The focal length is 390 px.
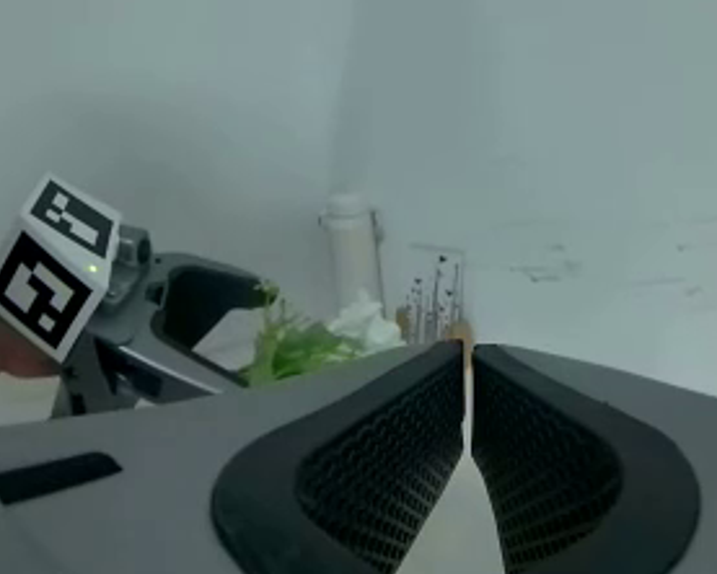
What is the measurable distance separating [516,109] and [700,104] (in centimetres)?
17.5

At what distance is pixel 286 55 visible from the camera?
564 mm

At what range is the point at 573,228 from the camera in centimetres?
32.3

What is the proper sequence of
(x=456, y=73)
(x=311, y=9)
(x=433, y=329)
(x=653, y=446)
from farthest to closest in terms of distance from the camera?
(x=311, y=9) → (x=433, y=329) → (x=456, y=73) → (x=653, y=446)

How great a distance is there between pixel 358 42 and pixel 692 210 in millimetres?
482

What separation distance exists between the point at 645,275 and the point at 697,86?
166 millimetres

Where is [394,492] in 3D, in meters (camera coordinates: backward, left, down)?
(-0.089, -0.006, 0.046)

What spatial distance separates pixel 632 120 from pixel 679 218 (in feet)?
0.30

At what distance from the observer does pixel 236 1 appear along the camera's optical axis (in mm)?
502

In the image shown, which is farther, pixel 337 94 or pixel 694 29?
pixel 337 94

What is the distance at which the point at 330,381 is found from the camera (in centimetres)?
9.2

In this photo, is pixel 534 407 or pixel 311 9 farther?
pixel 311 9

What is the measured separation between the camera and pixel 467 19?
1.116 feet

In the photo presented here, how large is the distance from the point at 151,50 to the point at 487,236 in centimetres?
50.9

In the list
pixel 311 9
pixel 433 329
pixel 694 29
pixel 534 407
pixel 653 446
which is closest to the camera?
pixel 653 446

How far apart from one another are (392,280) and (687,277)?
37.1cm

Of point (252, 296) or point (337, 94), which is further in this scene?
point (337, 94)

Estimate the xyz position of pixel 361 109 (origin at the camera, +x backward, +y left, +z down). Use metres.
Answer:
(-0.524, 0.005, -0.247)

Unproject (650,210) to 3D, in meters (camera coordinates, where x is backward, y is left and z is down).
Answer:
(-0.260, -0.235, -0.048)

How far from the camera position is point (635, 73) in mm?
228

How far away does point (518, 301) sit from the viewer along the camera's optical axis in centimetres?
39.7

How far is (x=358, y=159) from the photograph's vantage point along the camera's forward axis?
55.7cm

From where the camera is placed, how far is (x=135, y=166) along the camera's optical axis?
50.4cm
